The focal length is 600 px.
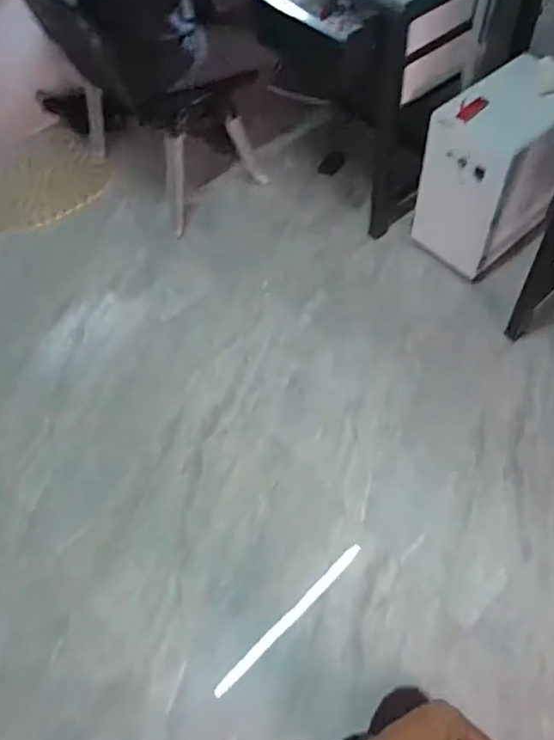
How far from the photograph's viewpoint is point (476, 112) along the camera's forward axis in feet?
4.857

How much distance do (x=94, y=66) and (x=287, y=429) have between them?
1144 millimetres

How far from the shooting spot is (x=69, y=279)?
206.8cm

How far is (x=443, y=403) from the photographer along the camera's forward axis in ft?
5.432

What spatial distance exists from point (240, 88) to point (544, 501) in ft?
5.079

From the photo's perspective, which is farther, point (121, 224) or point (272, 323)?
point (121, 224)

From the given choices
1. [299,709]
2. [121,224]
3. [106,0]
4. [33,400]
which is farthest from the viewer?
[121,224]

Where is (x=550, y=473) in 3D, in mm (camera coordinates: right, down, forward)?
(718, 265, 1538)

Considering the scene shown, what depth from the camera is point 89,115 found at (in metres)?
2.153

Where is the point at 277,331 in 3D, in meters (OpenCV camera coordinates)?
(0.004, -0.127, 1.876)

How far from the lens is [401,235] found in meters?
1.932

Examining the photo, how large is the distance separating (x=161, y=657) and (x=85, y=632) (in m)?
0.202

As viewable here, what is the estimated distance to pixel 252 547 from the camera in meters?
1.536

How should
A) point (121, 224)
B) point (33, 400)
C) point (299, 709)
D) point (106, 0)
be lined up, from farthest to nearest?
point (121, 224)
point (33, 400)
point (106, 0)
point (299, 709)

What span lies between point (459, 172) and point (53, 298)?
4.450 feet

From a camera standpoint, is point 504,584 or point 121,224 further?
point 121,224

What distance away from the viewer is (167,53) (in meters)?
1.702

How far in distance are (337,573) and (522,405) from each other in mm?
669

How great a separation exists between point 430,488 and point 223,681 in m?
0.662

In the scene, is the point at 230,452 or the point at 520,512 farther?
the point at 230,452

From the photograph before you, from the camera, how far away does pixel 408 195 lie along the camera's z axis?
179.2cm

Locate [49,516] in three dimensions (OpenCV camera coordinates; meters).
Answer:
(-0.582, 0.371, 1.625)

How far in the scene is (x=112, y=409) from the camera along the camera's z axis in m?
1.783
